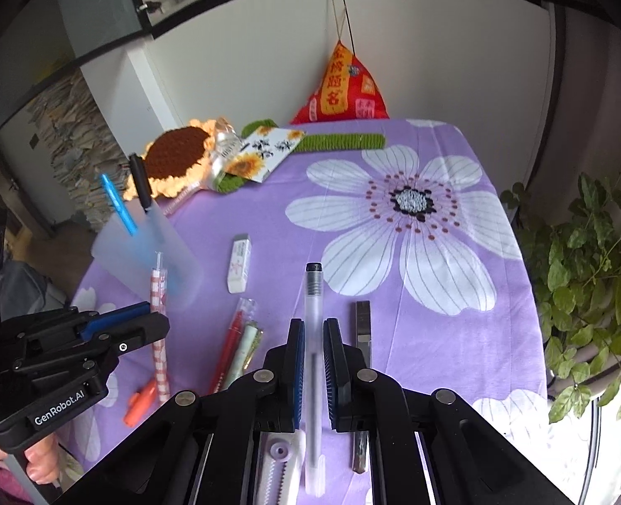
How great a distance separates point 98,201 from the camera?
1045 mm

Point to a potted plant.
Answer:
(597, 275)

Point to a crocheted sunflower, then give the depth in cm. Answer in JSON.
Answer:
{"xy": [174, 159], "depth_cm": 32.6}

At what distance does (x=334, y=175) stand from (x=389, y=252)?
134 mm

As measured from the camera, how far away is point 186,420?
56 millimetres

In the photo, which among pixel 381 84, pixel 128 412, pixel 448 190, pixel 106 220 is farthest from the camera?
pixel 106 220

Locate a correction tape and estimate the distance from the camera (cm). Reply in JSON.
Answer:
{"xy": [280, 471], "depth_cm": 11.6}

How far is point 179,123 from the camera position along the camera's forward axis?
0.639 metres

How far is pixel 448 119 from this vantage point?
20.58 inches

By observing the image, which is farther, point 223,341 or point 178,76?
point 178,76

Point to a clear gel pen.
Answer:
(314,309)

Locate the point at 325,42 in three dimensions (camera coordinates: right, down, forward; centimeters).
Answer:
(3.3, -47.4, 43.4)

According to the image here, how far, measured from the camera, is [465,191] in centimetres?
24.7

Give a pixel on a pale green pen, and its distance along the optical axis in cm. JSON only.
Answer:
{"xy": [246, 350], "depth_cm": 18.0}

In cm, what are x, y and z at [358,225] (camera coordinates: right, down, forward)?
(4.7, -2.7, 24.7)

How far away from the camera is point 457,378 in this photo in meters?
0.140

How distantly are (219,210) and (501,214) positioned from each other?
33.5cm

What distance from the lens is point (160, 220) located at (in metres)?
0.188

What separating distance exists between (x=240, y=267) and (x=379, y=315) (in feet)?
0.427

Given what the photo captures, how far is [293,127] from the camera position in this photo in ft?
1.359

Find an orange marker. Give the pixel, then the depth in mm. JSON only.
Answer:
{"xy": [141, 402], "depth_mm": 159}

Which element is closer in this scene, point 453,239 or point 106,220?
point 453,239

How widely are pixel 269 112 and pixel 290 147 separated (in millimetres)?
377
